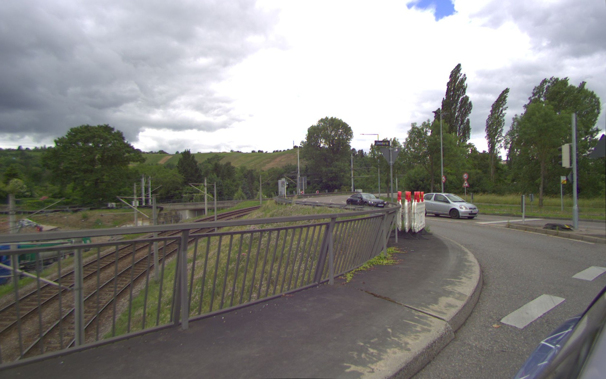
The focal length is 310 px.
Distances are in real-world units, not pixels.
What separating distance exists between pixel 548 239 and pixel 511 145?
23218mm

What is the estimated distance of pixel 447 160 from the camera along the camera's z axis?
36736mm

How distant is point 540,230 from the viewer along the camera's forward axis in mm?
11977

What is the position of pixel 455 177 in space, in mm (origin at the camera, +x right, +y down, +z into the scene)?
(25274, -1335, 50616)

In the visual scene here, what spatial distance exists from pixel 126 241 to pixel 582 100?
64175 mm

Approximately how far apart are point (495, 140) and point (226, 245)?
1979 inches

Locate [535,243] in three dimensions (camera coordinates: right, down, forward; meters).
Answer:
(6.93, 1.61, 9.18)

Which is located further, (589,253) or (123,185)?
(123,185)

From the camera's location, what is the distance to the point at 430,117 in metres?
37.7

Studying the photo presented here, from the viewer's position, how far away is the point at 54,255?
29873 mm

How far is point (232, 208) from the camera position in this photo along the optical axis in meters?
59.0

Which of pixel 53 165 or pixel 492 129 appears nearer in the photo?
pixel 492 129

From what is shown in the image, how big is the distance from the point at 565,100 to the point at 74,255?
67.1 metres

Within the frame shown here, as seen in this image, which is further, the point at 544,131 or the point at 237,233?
the point at 544,131

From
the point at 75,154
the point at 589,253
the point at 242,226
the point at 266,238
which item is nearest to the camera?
the point at 589,253

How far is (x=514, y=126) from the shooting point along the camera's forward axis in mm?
28385

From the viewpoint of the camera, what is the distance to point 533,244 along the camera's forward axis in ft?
28.8

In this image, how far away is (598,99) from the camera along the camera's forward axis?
179 feet

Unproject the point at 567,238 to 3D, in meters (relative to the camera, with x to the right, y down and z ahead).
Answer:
(8.58, 1.62, 10.00)

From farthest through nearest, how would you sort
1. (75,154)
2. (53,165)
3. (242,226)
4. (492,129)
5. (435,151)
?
(53,165) → (75,154) → (492,129) → (435,151) → (242,226)

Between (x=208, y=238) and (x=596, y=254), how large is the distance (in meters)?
31.5

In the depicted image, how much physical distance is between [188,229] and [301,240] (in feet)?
103

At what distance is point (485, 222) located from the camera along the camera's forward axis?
15.0 metres
